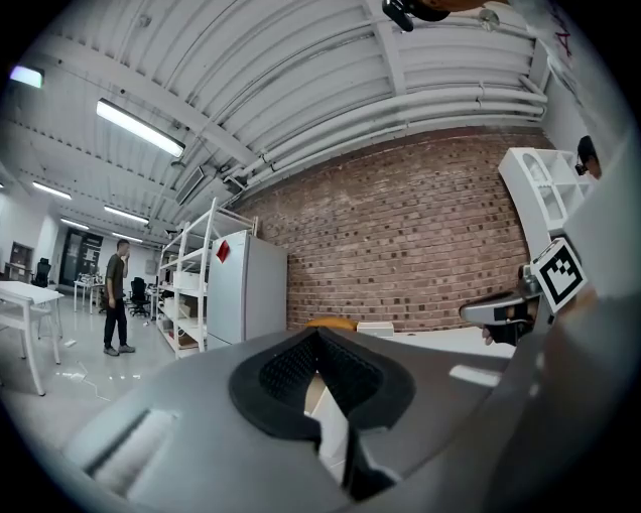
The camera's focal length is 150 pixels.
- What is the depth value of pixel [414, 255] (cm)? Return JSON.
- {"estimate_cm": 105.9}
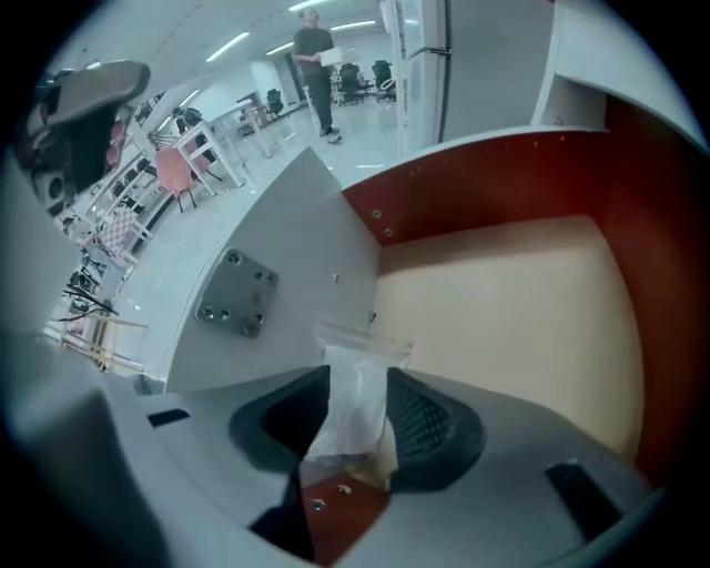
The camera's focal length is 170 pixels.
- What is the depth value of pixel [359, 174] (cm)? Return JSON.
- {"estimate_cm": 117.6}
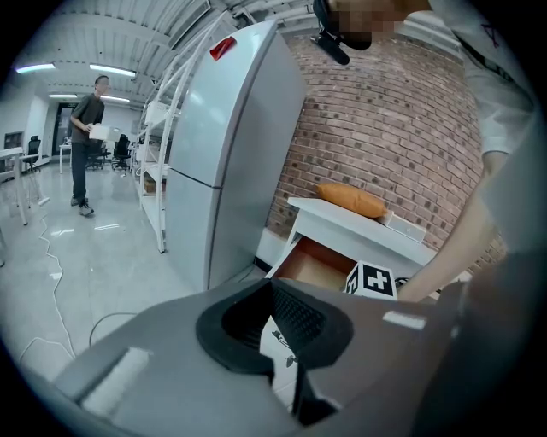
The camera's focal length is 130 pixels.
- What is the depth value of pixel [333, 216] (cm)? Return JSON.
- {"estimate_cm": 27.3}
